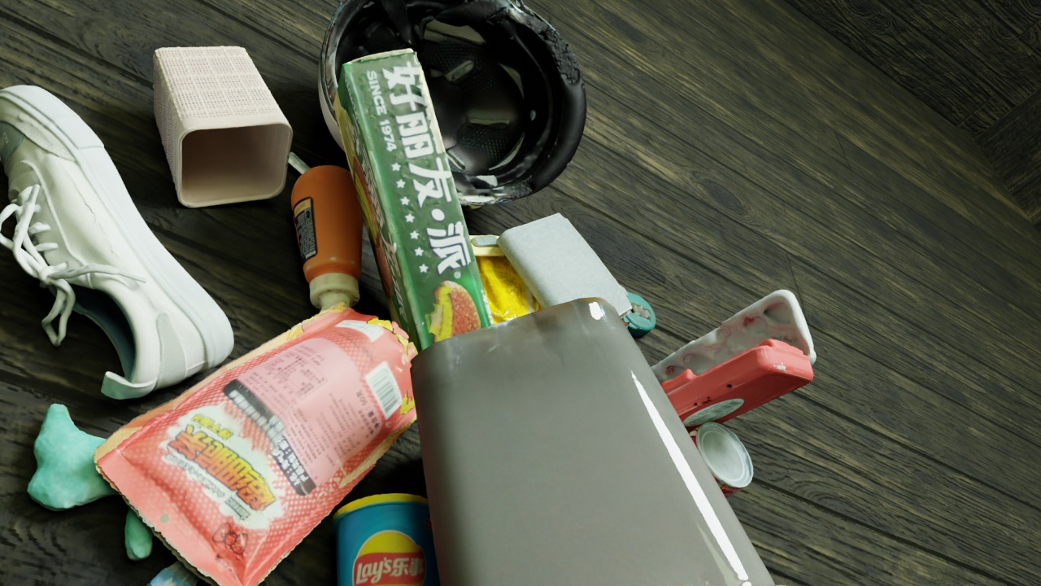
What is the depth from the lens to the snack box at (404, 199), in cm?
61.5
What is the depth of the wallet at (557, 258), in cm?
75.8
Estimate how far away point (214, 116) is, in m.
0.60
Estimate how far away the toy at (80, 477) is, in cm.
45.9
